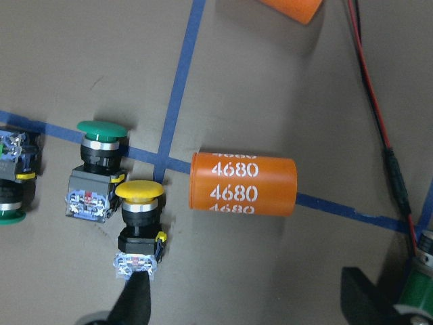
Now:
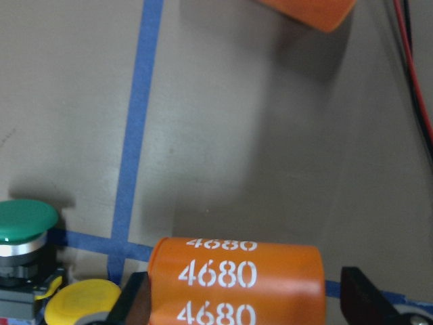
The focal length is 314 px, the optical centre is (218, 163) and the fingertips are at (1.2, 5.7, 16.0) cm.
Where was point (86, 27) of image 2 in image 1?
[156, 13]
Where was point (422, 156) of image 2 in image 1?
[367, 109]
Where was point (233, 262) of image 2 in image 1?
[244, 163]
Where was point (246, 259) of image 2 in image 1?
[251, 162]
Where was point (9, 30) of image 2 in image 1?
[107, 12]
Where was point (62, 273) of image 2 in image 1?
[124, 173]
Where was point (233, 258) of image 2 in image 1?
[243, 161]
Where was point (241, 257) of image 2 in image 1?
[248, 161]
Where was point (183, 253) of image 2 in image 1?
[212, 158]
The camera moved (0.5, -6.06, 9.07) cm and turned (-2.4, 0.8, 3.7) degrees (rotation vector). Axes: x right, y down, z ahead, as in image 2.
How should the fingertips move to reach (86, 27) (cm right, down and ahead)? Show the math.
Same point in image 1: (156, 13)
Lens distortion: small
Corrected for the turn = (156, 13) rotated by (2.4, -0.8, -3.7) degrees = (140, 1)
Shift in x = 140 - 86 = 54 px
Pixels from centre = 140 - 218 = -78 px
Depth = (focal length * move right - pixels from centre * move ahead) / shift = (314 * 0.5 - (-78) * 9.07) / 54 = (157 - (-707.46)) / 54 = 864.46 / 54 = 16.0 cm
Right of the camera = (x - centre x) * depth / focal length = (86 - 218) * 16.0 / 314 = -6.7 cm
Down from the camera = (y - centre y) * depth / focal length = (27 - 163) * 16.0 / 314 = -6.9 cm
From the fingertips = (right, down, depth) - fingertips = (-6.7, -6.9, 16.0) - (1.2, 5.7, 16.0) = (-7.9, -12.6, 0.0) cm
Is that point where the fingertips would close? no
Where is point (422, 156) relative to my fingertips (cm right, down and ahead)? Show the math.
Same point in image 1: (367, 109)
Lens distortion: small
Corrected for the turn = (367, 109) rotated by (2.4, -0.8, -3.7) degrees = (359, 86)
Shift in y = 86 - 156 = -70 px
Pixels from centre = 86 - 163 = -77 px
Depth = (focal length * move down - pixels from centre * move ahead) / shift = (314 * (-6.06) - (-77) * 9.07) / (-70) = (-1902.84 - (-698.39)) / (-70) = -1204.45 / (-70) = 17.2 cm
Right of the camera = (x - centre x) * depth / focal length = (422 - 218) * 17.2 / 314 = 11.2 cm
Down from the camera = (y - centre y) * depth / focal length = (156 - 163) * 17.2 / 314 = -0.4 cm
From the fingertips = (right, down, depth) - fingertips = (11.2, -0.4, 17.2) - (1.2, 5.7, 16.0) = (10.0, -6.1, 1.2) cm
Is that point where the fingertips would close? no
